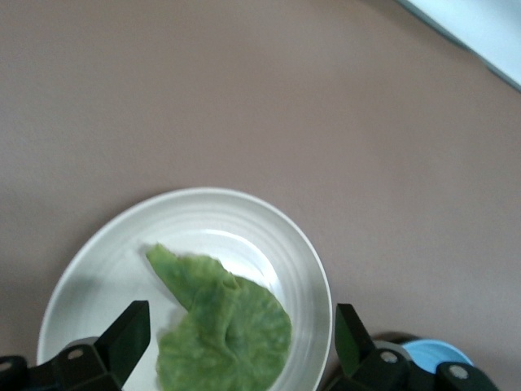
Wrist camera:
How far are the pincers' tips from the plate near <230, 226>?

84 mm

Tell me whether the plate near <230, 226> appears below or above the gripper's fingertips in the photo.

above

